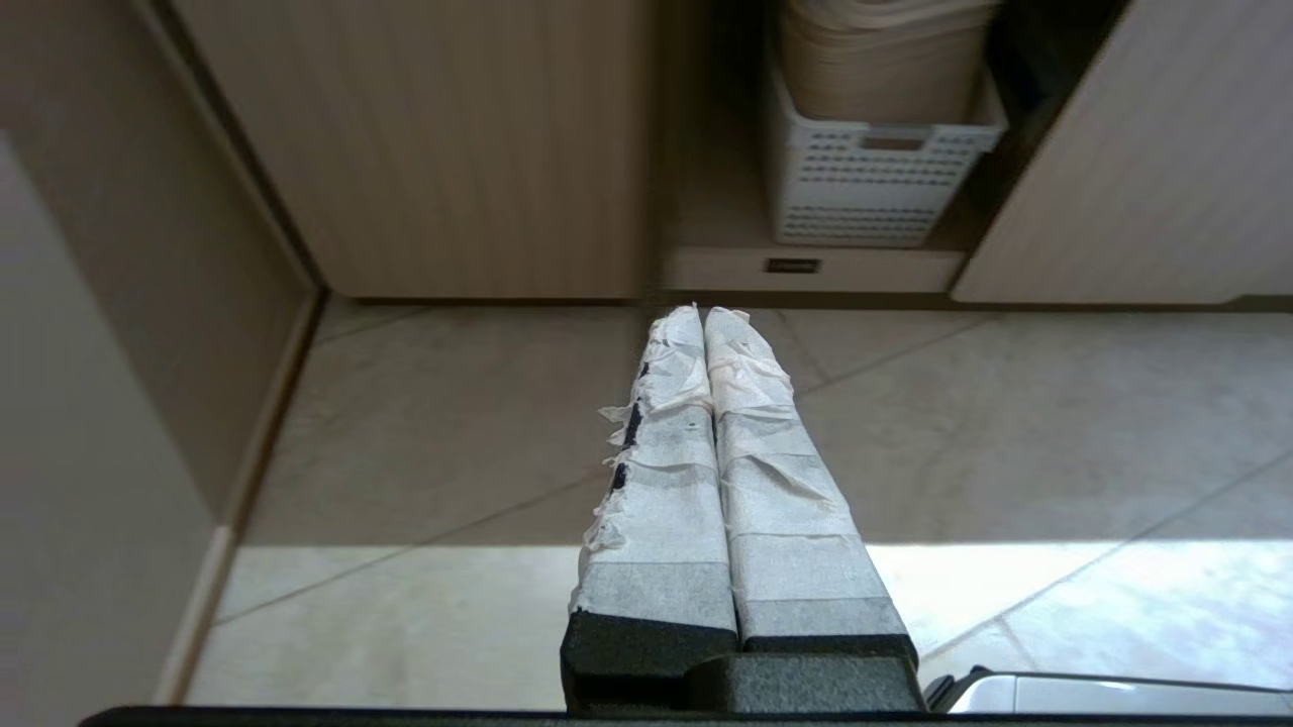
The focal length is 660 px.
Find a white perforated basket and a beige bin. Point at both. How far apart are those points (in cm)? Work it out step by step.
White perforated basket: at (864, 178), depth ≈ 82.4 cm
Beige bin: at (882, 57), depth ≈ 71.1 cm
Gap across the image ≈ 10.1 cm
Depth gap = 82.4 - 71.1 = 11.3 cm
Distance = √(gap across the image² + depth gap²) = √(10.1² + 11.3²) = 15.2 cm
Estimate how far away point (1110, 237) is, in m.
0.815
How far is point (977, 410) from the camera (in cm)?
87.3
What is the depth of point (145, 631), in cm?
61.0
